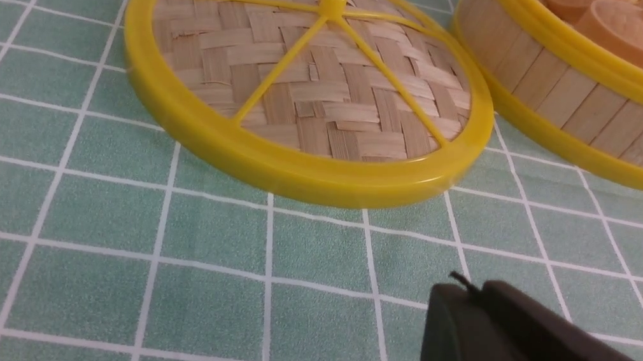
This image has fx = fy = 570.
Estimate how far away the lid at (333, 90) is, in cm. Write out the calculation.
True size ≈ 20.3 cm
Endpoints: (126, 19), (485, 142)
Size in the image = √((485 - 126)² + (142 - 19)²) = 379 px
Depth = focal length · true size / size in the image = 570 · 20.3 / 379 = 30.5 cm
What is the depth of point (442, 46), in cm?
36.0
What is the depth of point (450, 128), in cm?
30.7
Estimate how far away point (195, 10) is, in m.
0.313
